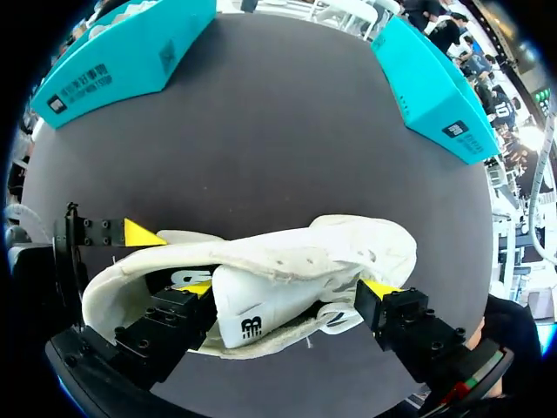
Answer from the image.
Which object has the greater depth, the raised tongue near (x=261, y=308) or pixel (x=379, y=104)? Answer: Pixel (x=379, y=104)
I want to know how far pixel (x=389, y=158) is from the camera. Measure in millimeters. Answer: About 240 millimeters
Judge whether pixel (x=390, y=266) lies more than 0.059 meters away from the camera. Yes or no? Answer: Yes
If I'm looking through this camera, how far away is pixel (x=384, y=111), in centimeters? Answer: About 25.6 centimeters
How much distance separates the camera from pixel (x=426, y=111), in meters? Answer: About 0.213 meters
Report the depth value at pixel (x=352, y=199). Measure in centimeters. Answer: About 21.3 centimeters
